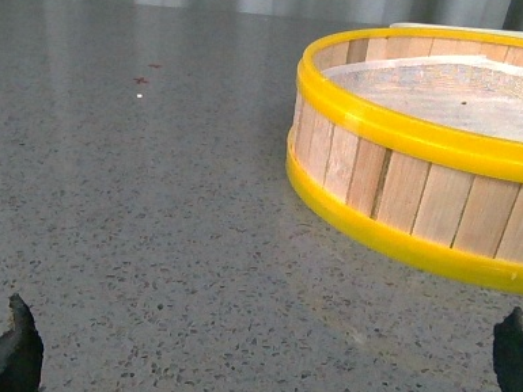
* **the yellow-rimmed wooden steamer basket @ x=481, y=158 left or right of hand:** right
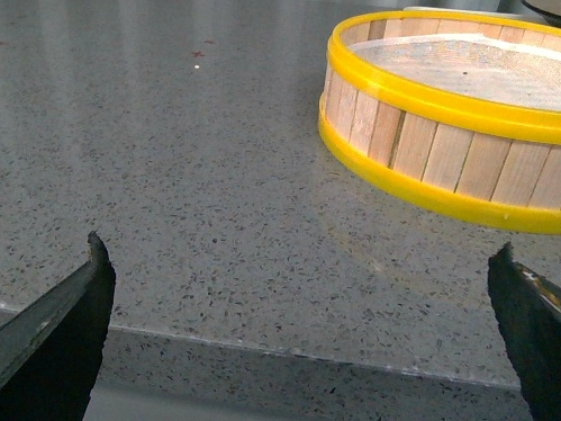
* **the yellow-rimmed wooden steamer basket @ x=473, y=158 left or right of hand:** right
